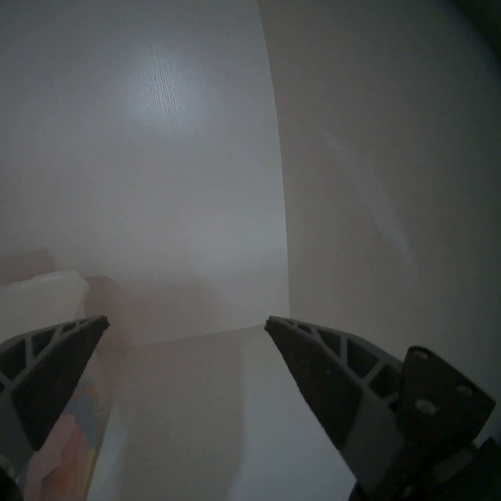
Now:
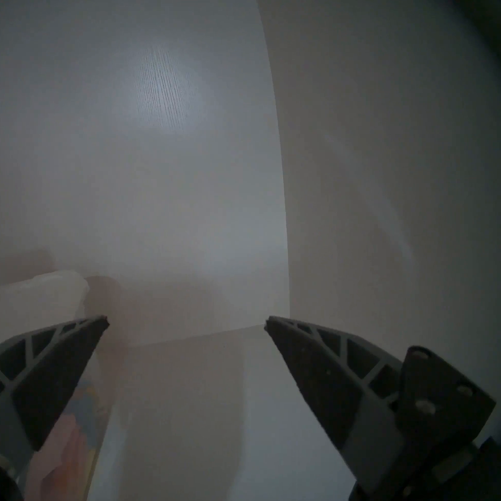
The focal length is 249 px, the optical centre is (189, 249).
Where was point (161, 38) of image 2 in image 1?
[161, 39]
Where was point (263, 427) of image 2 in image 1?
[263, 427]
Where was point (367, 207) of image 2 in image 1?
[366, 207]
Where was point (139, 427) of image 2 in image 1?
[138, 427]
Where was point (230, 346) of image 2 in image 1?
[230, 346]
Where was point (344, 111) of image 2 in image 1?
[343, 112]
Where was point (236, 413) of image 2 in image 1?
[236, 413]
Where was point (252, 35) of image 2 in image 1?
[251, 36]
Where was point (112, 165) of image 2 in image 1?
[111, 166]
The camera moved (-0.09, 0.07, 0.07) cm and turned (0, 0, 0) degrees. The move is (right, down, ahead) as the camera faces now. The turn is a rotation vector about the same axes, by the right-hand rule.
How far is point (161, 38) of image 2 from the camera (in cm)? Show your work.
Same point in image 1: (161, 39)
Lens distortion: too large to triangulate
Depth by eye ≈ 37.6 cm
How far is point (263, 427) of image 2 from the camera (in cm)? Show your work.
Same point in image 1: (263, 427)
Lens distortion: too large to triangulate
Depth by eye ≈ 32.3 cm
